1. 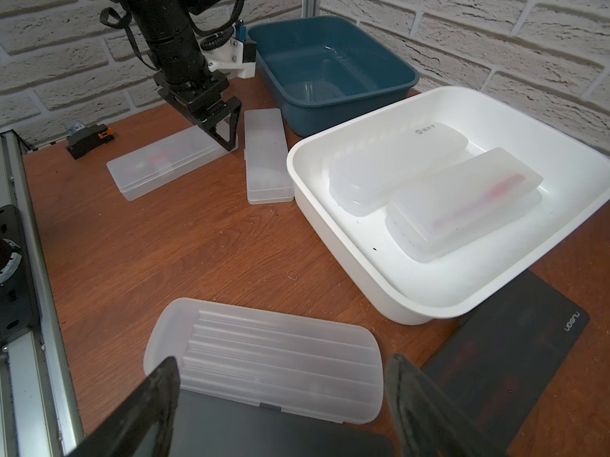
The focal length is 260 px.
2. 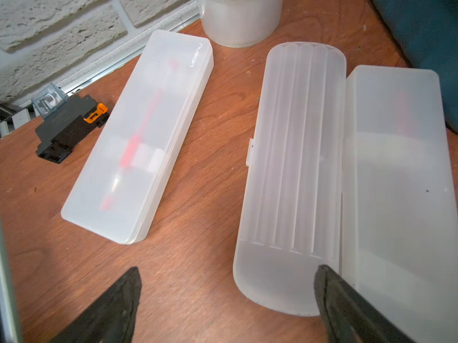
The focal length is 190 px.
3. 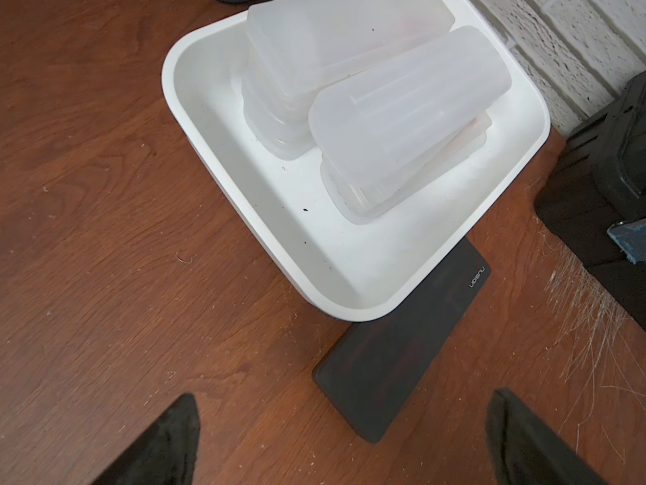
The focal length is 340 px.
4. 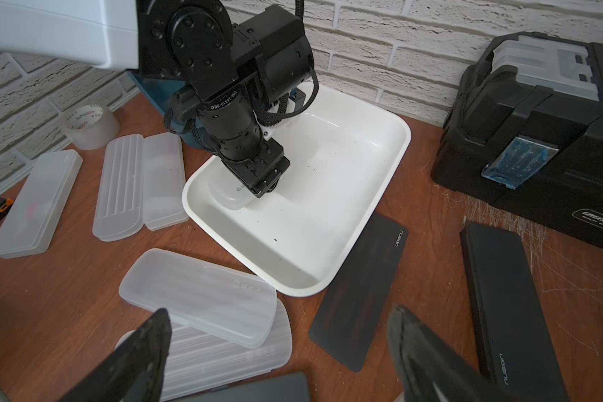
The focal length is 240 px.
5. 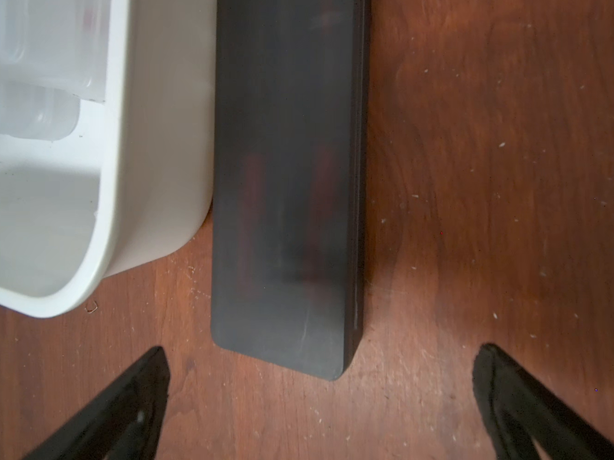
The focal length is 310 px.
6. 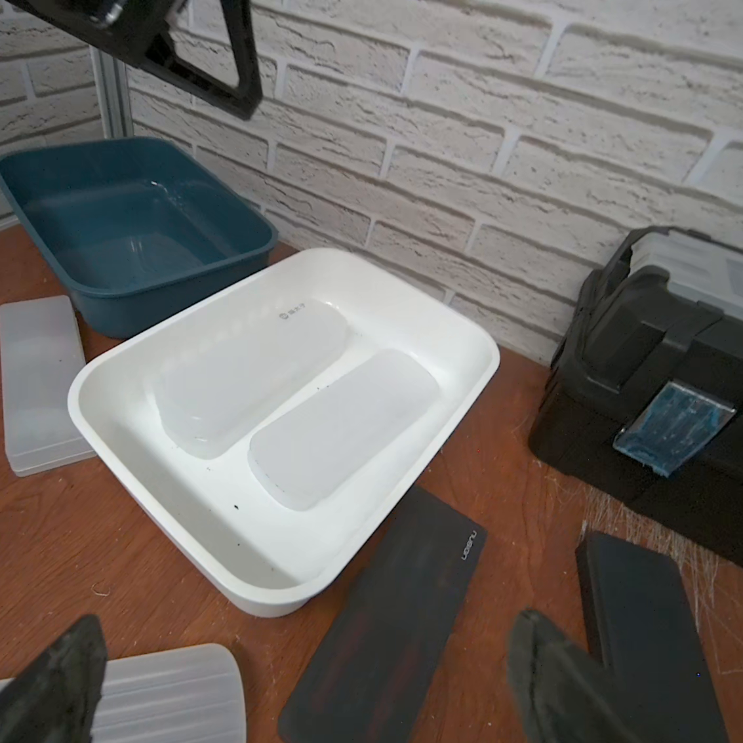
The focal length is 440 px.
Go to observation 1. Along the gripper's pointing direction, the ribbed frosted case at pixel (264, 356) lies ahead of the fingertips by 99 millimetres.
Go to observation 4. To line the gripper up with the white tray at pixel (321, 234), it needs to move 60 millimetres to the right.
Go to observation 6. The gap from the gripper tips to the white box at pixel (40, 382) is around 394 millimetres.
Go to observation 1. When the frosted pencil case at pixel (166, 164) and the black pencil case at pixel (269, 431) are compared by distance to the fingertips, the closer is the black pencil case.
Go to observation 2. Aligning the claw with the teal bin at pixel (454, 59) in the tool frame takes 188 millimetres to the right and 92 millimetres up.
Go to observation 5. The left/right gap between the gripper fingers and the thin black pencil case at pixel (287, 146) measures 17 millimetres to the left.
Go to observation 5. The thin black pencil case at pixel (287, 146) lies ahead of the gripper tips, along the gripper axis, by 62 millimetres.
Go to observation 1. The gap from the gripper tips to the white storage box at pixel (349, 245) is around 163 millimetres.
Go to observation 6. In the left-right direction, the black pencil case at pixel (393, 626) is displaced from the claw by 54 millimetres to the right.
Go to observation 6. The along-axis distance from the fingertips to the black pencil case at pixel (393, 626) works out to 138 millimetres.
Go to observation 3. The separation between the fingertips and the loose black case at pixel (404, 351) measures 208 millimetres.
